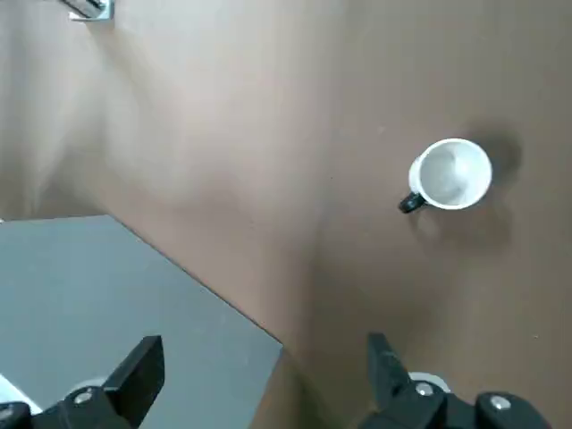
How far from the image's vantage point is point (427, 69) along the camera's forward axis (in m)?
0.538

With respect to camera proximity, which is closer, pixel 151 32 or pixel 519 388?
pixel 519 388

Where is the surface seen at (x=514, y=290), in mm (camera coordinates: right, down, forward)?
(353, 115, 533)

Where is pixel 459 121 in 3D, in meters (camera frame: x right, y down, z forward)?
(0.268, -0.148, 0.534)

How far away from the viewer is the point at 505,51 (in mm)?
518

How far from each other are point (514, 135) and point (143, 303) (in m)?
0.594

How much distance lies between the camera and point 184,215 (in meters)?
0.617

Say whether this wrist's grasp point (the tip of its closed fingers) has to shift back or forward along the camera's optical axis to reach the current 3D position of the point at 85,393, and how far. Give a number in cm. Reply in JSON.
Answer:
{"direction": "back", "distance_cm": 5.8}

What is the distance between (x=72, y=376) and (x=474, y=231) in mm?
551

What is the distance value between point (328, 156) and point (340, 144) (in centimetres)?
2.8

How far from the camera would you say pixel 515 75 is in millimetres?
518

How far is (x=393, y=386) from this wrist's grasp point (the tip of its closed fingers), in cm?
6.6

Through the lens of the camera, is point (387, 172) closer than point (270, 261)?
Yes

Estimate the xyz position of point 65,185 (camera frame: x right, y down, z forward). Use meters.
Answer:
(-0.422, -0.058, 0.655)

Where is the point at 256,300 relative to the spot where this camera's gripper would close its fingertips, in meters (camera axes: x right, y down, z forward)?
(-0.046, 0.093, 0.447)

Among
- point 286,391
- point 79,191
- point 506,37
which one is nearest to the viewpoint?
point 506,37

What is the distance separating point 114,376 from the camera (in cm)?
10.7

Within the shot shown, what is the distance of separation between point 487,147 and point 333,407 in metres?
0.494

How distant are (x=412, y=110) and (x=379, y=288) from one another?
11.43 inches

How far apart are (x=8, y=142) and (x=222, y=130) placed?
440 mm

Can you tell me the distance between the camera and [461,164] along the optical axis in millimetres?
528

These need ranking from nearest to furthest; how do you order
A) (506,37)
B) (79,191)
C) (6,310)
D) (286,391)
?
(6,310)
(506,37)
(286,391)
(79,191)

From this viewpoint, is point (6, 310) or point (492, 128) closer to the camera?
point (6, 310)

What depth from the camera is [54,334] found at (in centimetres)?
33.9

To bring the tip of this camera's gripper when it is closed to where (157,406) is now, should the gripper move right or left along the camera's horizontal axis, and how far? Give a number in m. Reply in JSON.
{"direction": "left", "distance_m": 0.117}

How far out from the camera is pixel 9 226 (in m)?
0.446

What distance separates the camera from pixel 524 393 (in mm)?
538
